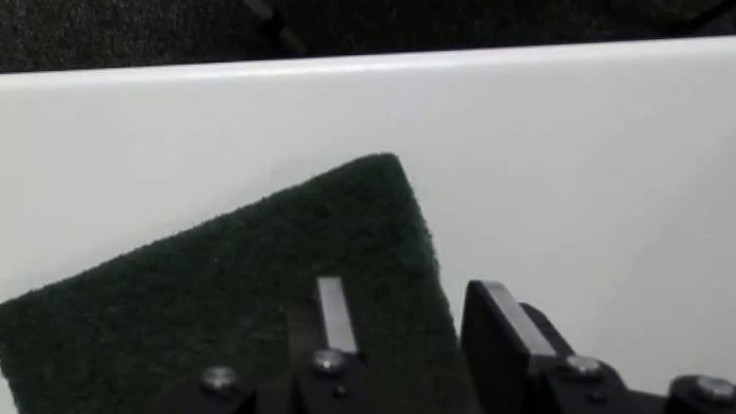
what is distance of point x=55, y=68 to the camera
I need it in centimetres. 102.5 cm
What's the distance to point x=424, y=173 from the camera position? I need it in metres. 0.187 m
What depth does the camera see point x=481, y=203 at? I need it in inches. 7.4 in
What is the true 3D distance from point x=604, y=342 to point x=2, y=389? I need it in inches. 6.5 in
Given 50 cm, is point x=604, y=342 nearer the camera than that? yes
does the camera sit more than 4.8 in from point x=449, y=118 yes
